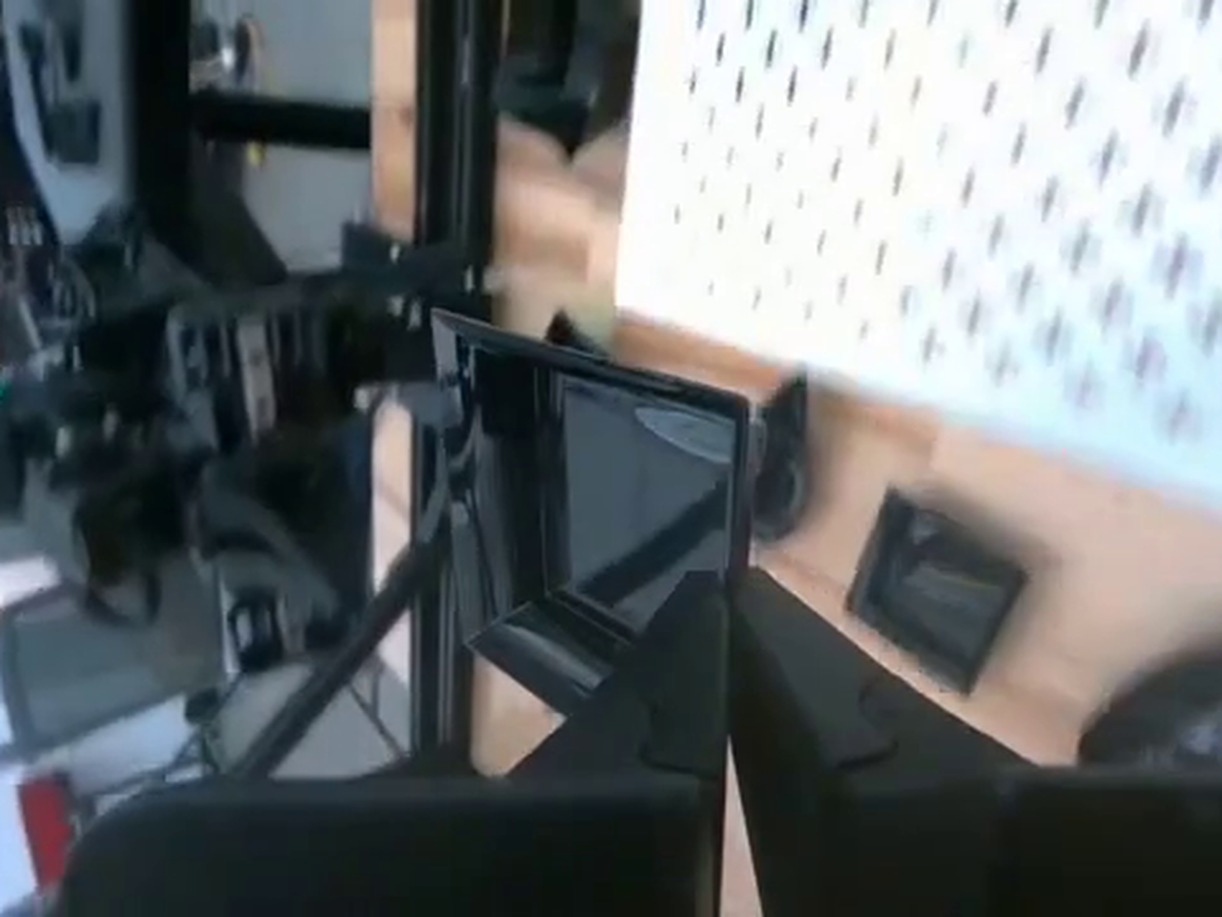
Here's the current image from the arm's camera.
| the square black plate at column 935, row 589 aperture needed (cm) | 5.8 |
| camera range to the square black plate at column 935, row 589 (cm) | 32.0 |
